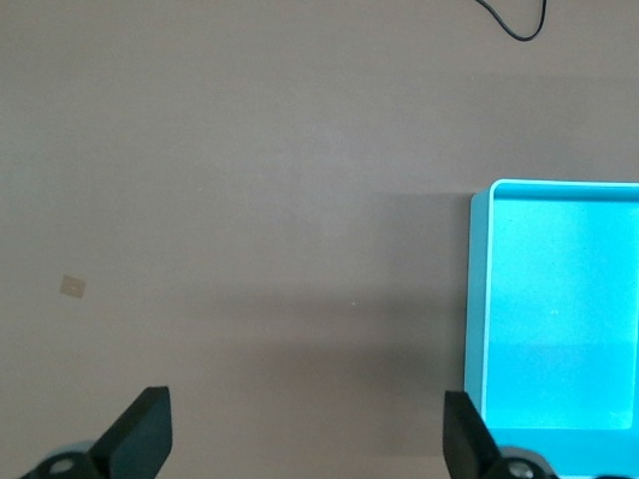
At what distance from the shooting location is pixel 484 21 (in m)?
0.56

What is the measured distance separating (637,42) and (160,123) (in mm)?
600

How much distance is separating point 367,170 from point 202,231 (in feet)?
0.71

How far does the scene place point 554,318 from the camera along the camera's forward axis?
56.7 centimetres

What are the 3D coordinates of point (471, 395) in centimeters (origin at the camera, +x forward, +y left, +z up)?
(53.3, -17.6, -18.1)

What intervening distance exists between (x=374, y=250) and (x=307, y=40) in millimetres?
272

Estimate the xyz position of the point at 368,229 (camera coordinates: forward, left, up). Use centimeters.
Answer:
(57.6, -6.2, 1.3)

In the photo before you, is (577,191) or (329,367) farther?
(329,367)

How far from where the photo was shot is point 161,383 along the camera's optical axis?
1.954 ft

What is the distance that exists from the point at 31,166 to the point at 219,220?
24.3 cm

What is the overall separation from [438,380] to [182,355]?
32.3cm

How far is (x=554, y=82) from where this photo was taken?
558mm

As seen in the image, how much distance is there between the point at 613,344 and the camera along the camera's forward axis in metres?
0.56

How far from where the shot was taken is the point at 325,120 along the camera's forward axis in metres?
0.57

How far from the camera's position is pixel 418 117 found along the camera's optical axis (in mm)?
567

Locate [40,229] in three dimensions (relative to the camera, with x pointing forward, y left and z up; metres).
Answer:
(0.592, 0.347, 0.013)

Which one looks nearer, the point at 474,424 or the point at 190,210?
the point at 474,424

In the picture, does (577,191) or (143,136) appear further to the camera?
(143,136)

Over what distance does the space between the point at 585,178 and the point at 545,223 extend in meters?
0.08

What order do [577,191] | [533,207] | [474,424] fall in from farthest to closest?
[533,207], [577,191], [474,424]

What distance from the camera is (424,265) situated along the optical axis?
1.887 ft

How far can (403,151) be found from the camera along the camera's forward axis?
1.869ft

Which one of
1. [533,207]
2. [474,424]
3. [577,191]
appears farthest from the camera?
[533,207]
